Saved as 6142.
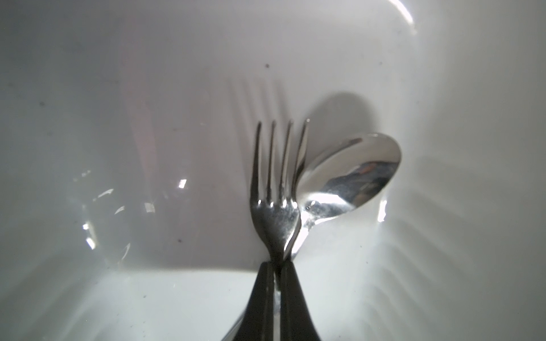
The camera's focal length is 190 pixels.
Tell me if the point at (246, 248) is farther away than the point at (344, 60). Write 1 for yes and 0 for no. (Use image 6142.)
1
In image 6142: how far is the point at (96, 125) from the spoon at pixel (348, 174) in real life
86 mm
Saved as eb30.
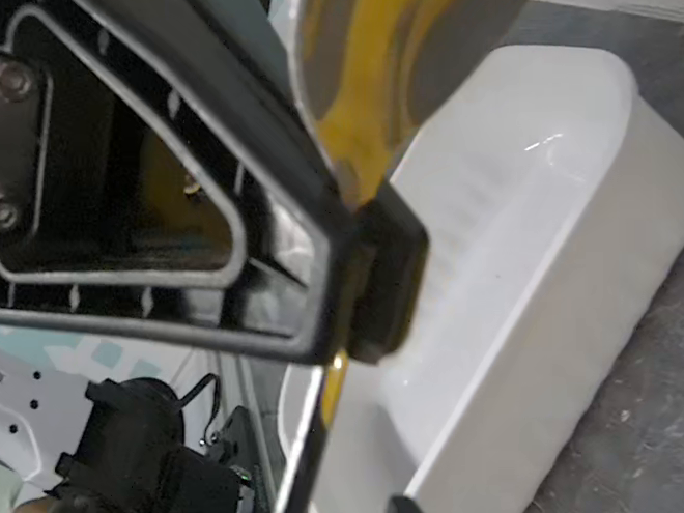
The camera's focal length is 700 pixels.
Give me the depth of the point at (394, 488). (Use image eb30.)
413 mm
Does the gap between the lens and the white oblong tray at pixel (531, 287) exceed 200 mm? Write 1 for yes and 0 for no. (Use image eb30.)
1
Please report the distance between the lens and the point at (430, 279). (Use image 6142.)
83 mm
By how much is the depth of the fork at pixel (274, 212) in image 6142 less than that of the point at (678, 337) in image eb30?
235 mm
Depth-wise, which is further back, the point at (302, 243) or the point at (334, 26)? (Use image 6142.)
the point at (302, 243)
